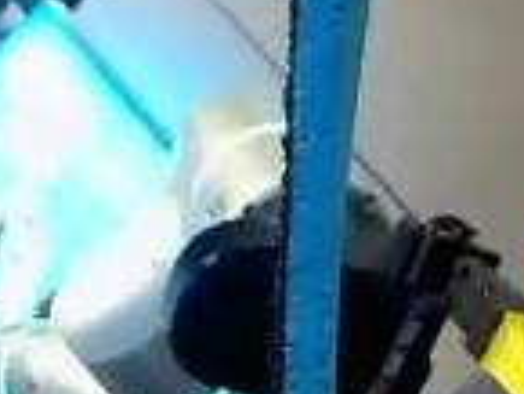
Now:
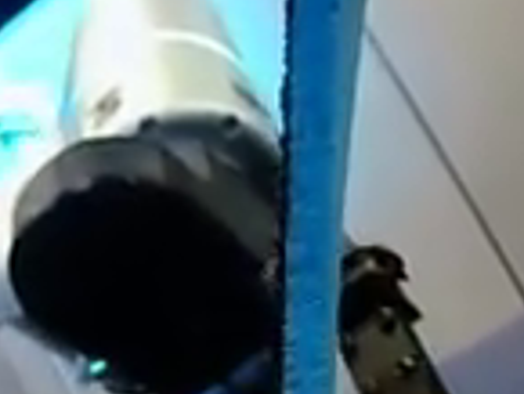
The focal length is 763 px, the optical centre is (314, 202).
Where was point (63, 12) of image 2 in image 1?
out of view
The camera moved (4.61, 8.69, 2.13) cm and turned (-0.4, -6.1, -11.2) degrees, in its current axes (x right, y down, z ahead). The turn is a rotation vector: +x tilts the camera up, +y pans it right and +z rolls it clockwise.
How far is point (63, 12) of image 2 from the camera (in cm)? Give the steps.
In image 1: out of view, so can't triangulate
Estimated depth ≈ 178.0 cm
